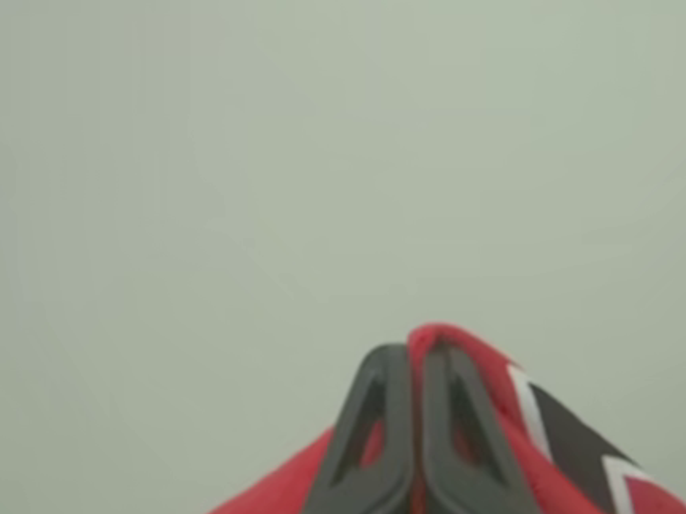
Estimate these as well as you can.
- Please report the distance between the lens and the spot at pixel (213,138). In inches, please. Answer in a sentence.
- Seen from the camera, the spot at pixel (213,138) lies at a depth of 29.0 in.
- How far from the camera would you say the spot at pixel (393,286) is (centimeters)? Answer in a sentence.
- The distance from the camera to the spot at pixel (393,286) is 75.7 cm.
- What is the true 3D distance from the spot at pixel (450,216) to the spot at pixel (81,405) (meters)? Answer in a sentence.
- As the crow flies, the spot at pixel (450,216) to the spot at pixel (81,405) is 0.387 m.
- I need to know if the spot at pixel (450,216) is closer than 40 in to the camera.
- yes
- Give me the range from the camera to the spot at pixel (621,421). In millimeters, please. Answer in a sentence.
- The range from the camera to the spot at pixel (621,421) is 789 mm.
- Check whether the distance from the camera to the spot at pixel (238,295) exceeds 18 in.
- yes
